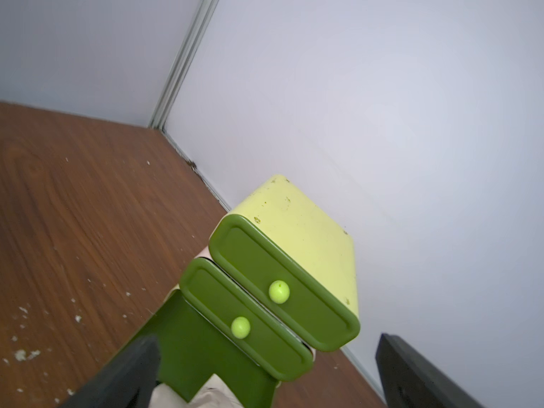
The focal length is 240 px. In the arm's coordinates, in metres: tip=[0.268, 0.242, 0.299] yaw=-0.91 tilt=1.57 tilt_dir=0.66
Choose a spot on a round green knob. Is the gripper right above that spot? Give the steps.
Round green knob: pixel (280, 292)
Going straight down, the gripper lands: below the image
Gap right in the image ≈ 0.086 m
Gap up in the image ≈ 0.140 m
Image right, in the arm's axes = (cos(yaw), sin(yaw)) = (cos(-0.91), sin(-0.91)) = (0.614, -0.790)
Image up, in the arm's axes = (-sin(yaw), cos(yaw)) = (0.790, 0.614)
Move = gap right · image right + gap up · image up = 0.086 · (0.614, -0.790) + 0.140 · (0.790, 0.614) = (0.163, 0.018) m
New position = tip + move = (0.268, 0.242) + (0.163, 0.018) = (0.431, 0.260) m
Length of the move = √(0.163² + 0.018²) = 0.164 m
Lined up (within 0.02 m)? 0.164 ≥ 0.02, so no
